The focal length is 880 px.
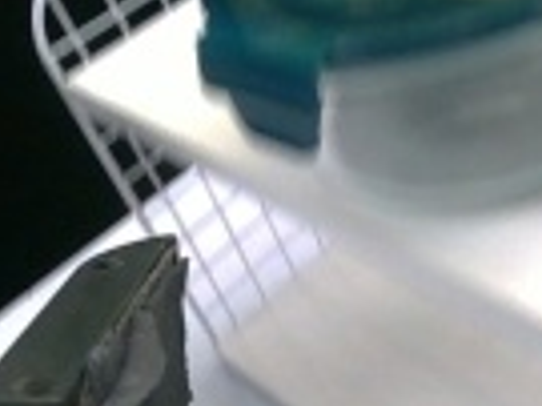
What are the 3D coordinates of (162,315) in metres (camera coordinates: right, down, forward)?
(-0.011, 0.012, 0.091)

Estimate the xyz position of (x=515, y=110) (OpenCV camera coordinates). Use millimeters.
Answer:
(64, -24, 222)

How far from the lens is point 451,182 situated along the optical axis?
242 millimetres

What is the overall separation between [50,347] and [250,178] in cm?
23.1

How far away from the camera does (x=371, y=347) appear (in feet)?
1.574

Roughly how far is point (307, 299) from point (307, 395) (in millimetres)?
75

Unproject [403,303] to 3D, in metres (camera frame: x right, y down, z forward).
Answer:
(0.077, 0.058, 0.494)

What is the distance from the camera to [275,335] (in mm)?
517

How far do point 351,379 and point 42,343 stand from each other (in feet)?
1.316

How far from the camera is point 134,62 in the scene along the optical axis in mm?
418

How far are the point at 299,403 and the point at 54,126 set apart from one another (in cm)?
99.4

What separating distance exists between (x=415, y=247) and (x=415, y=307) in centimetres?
25.1

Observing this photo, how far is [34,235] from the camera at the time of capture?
1402 millimetres

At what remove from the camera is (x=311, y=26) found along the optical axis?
22.0cm

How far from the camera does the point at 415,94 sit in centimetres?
22.3

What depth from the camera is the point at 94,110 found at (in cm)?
41.2

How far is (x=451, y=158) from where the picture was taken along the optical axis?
9.29 inches
